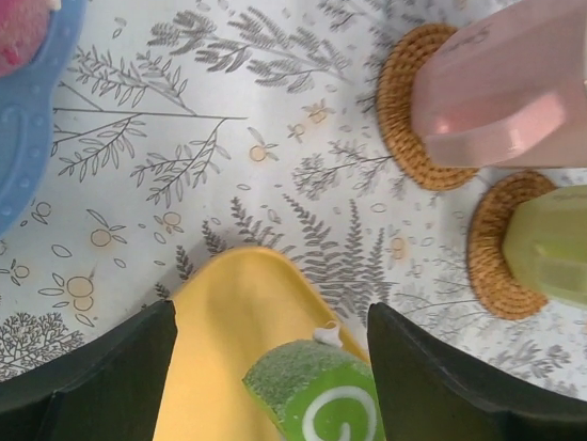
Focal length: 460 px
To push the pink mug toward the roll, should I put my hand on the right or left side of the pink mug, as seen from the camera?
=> right
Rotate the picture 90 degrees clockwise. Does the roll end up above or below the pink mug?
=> above
